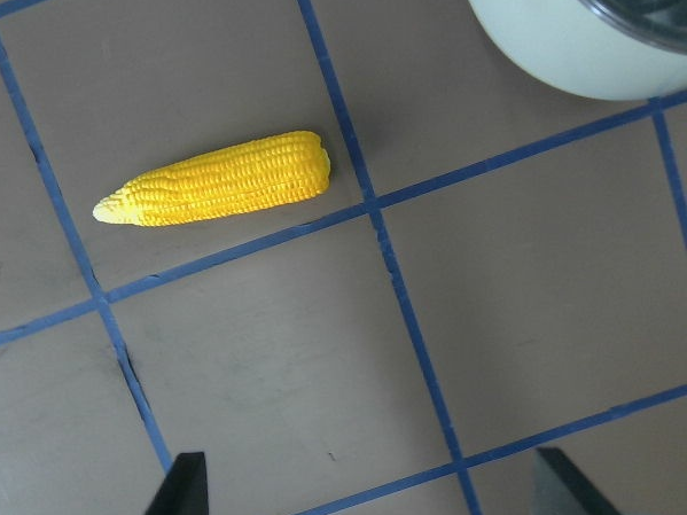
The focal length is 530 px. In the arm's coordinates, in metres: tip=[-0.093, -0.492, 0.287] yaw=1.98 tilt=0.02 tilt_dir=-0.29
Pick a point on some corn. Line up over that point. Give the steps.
Corn: at (282, 169)
Where the gripper would land: (341, 300)
Offset right in the picture ~ -0.043 m
Offset up in the picture ~ 0.105 m
Picture right, in the arm's axes = (cos(yaw), sin(yaw)) = (cos(1.98), sin(1.98)) = (-0.398, 0.917)
Picture up, in the arm's axes = (-sin(yaw), cos(yaw)) = (-0.917, -0.398)
Move = offset right * picture right + offset up * picture up = -0.043 * (-0.398, 0.917) + 0.105 * (-0.917, -0.398) = (-0.079, -0.081) m
New position = tip + move = (-0.093, -0.492) + (-0.079, -0.081) = (-0.172, -0.573) m
Distance to move = sqrt((-0.079)**2 + (-0.081)**2) = 0.113 m
Already lined up (within 0.02 m)? 0.113 >= 0.02, so no
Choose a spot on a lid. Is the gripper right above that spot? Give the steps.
Lid: at (642, 23)
Where the gripper would land: (341, 300)
Offset right in the picture ~ 0.166 m
Offset up in the picture ~ 0.177 m
Picture right, in the arm's axes = (cos(yaw), sin(yaw)) = (cos(1.98), sin(1.98)) = (-0.398, 0.917)
Picture up, in the arm's axes = (-sin(yaw), cos(yaw)) = (-0.917, -0.398)
Move = offset right * picture right + offset up * picture up = 0.166 * (-0.398, 0.917) + 0.177 * (-0.917, -0.398) = (-0.228, 0.082) m
New position = tip + move = (-0.093, -0.492) + (-0.228, 0.082) = (-0.321, -0.410) m
Distance to move = sqrt((-0.228)**2 + 0.082**2) = 0.242 m
Lined up (within 0.02 m)? 0.242 >= 0.02, so no
